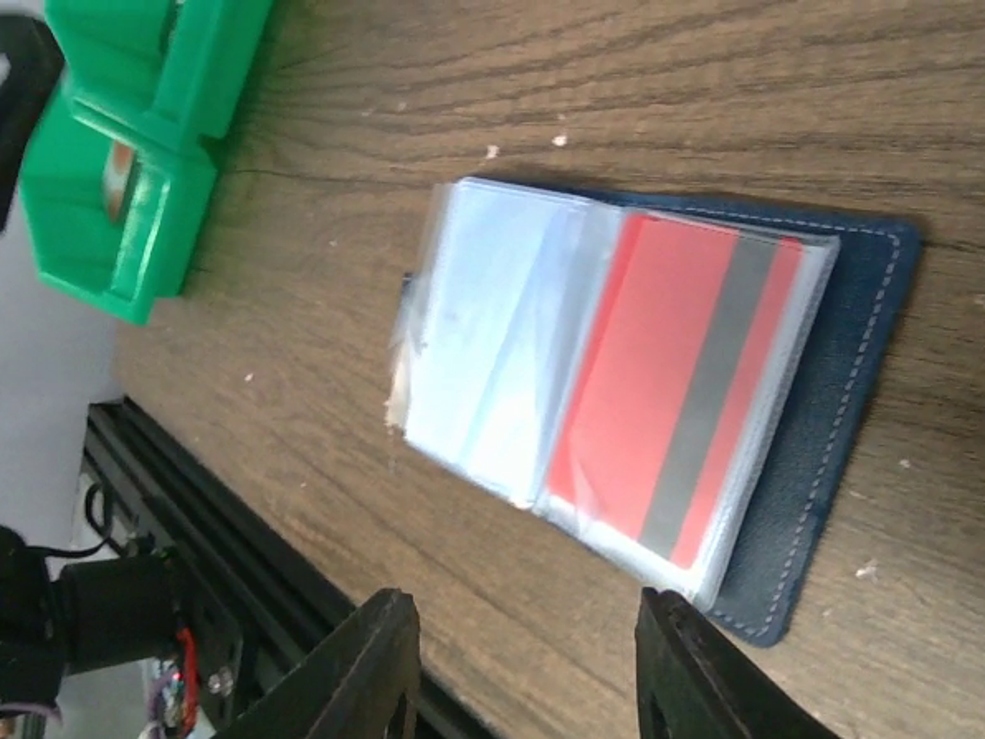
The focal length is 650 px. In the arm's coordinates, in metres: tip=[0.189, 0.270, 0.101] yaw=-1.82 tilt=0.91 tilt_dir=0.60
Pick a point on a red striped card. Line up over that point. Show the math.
Red striped card: at (691, 313)
Where the gripper would land: (768, 568)
Error right in the image ≈ -0.014 m
Error up in the image ≈ 0.063 m
Image right, in the arm's axes = (cos(yaw), sin(yaw)) = (cos(-1.82), sin(-1.82)) = (-0.247, -0.969)
Image up, in the arm's axes = (-sin(yaw), cos(yaw)) = (0.969, -0.247)
Move = error right · image right + error up · image up = -0.014 · (-0.247, -0.969) + 0.063 · (0.969, -0.247) = (0.065, -0.002) m
Goal = tip + move = (0.189, 0.270) + (0.065, -0.002) = (0.254, 0.268) m
Length of the move = √(0.065² + (-0.002)²) = 0.065 m
Lined up to begin with (within 0.02 m)? 0.065 ≥ 0.02, so no
